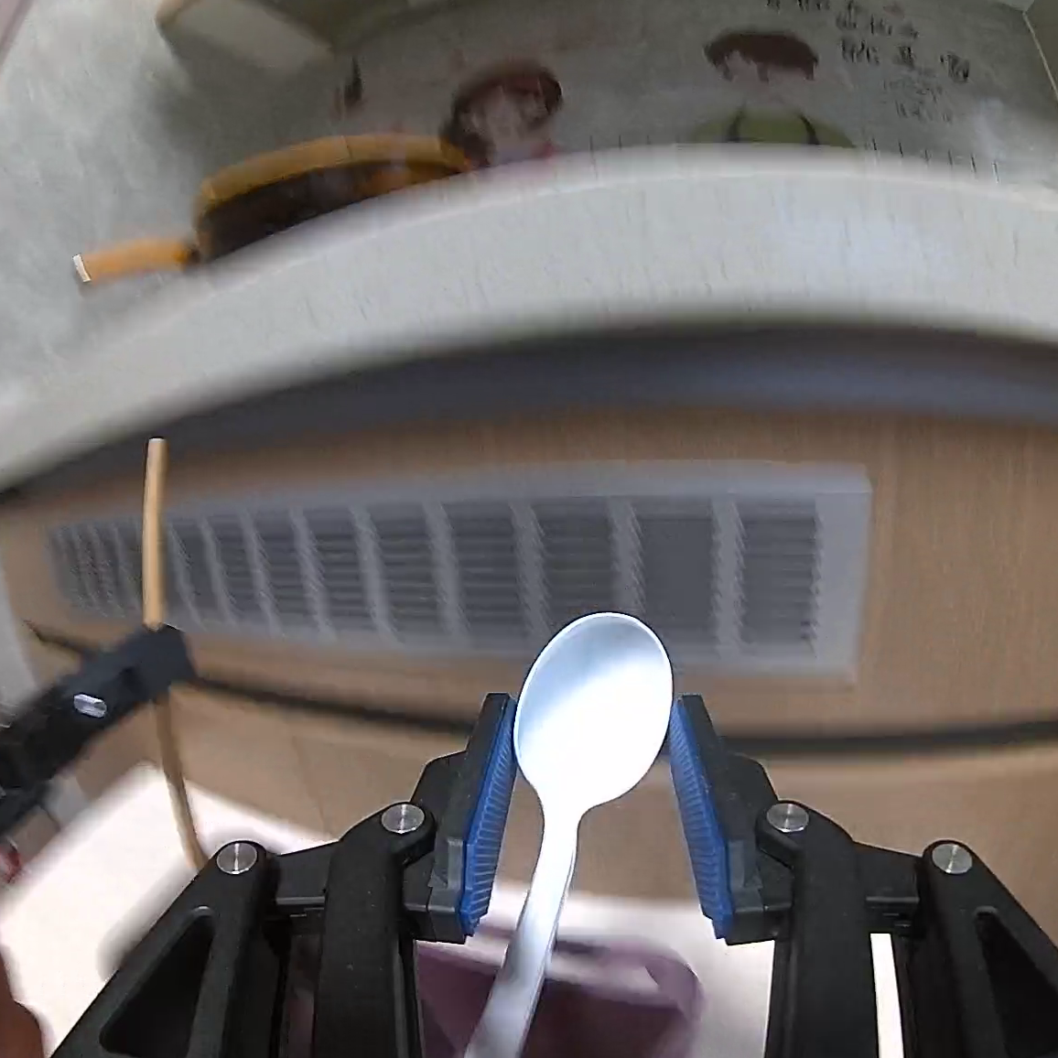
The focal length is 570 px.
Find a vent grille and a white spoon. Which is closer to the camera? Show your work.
Vent grille: at (451, 567), depth ~ 22.5 cm
White spoon: at (588, 731), depth ~ 14.3 cm
Compare the depths: 14.3 < 22.5
Answer: white spoon
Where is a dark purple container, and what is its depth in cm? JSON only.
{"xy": [596, 1024], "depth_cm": 12.0}
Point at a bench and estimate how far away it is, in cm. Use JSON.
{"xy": [596, 246], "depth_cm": 15.5}
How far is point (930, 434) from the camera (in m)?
0.171
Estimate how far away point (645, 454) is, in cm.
19.6
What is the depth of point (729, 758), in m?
0.096
